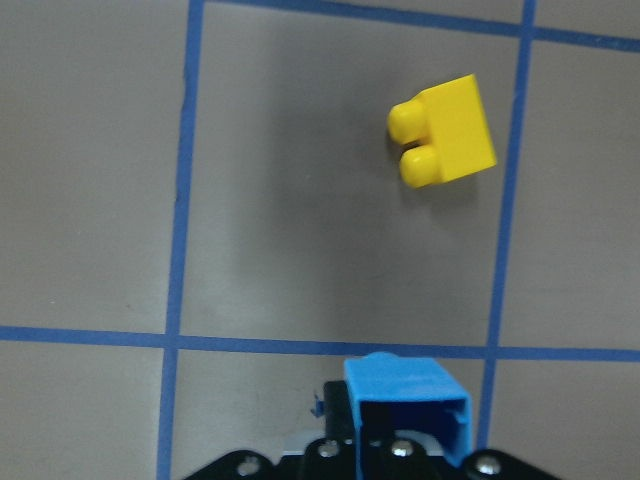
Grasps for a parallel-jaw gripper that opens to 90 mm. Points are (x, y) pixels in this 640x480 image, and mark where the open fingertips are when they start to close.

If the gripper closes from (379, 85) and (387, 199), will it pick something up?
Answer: No

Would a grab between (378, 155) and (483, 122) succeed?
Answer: Yes

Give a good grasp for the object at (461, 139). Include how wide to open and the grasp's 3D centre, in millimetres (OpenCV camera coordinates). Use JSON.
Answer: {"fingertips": [[410, 79], [454, 197]], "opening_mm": 90, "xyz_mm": [79, -74, 332]}

